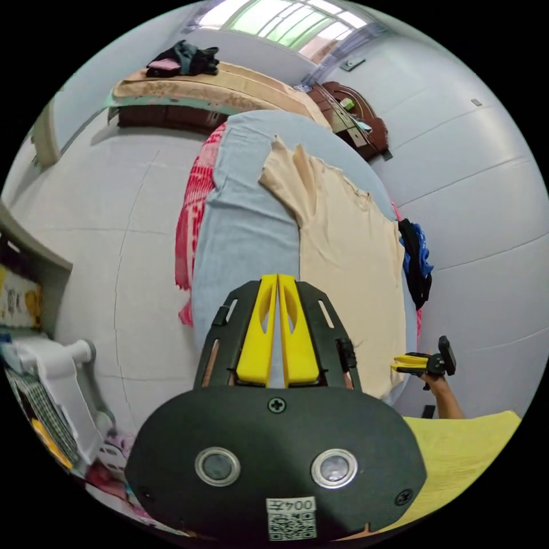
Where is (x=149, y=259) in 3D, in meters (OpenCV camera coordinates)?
(-0.923, -0.148, 0.938)

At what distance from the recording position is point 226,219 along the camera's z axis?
0.271m

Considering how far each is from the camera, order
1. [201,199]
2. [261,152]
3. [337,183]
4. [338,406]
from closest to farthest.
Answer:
[338,406] < [201,199] < [261,152] < [337,183]

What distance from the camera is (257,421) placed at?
4.1cm

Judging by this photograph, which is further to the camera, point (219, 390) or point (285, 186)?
point (285, 186)

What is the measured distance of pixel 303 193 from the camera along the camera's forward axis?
402mm

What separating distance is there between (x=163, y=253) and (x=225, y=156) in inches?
39.72

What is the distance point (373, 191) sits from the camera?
2.512 feet

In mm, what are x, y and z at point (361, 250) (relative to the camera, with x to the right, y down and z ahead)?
(281, -101, 502)

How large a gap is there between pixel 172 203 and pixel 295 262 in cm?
130.6

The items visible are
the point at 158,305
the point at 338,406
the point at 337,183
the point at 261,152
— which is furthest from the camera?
the point at 158,305

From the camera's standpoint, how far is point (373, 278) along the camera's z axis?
0.516 meters

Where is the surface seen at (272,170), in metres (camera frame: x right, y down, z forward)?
(-0.015, -0.282, 0.360)

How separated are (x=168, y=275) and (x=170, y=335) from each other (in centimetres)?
41.8

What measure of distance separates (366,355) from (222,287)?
0.457m

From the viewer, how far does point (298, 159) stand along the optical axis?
413 mm

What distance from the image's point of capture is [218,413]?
0.042 metres

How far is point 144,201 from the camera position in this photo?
94.4 cm

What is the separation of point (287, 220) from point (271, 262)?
114mm

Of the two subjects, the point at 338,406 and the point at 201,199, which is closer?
the point at 338,406

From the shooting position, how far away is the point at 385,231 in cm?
68.0

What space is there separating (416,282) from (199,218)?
44.17 inches

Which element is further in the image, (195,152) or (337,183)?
(195,152)
